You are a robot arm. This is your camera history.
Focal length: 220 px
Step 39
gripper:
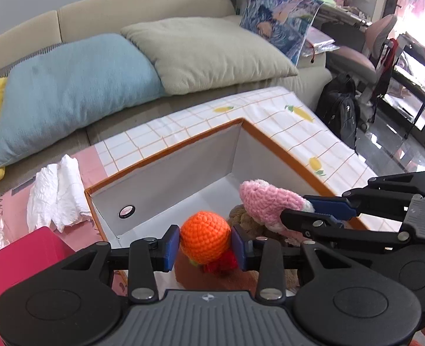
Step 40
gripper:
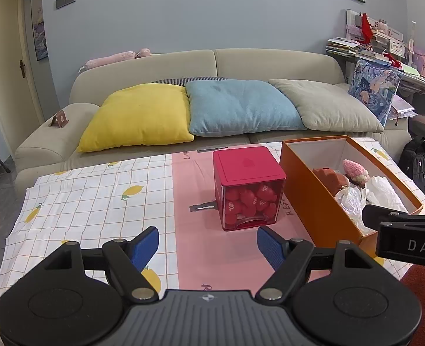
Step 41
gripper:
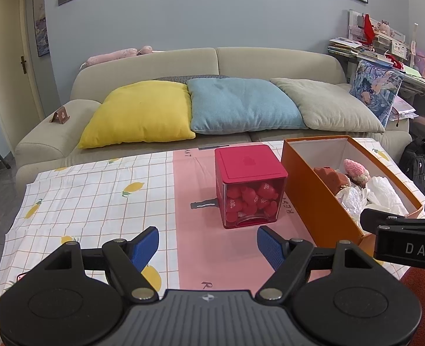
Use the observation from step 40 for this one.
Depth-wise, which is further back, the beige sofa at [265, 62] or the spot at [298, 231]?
beige sofa at [265, 62]

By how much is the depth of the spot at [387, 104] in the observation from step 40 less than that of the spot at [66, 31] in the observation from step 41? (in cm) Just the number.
28.9

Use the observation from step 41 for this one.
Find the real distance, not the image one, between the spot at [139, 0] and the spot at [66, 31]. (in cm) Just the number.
59.8

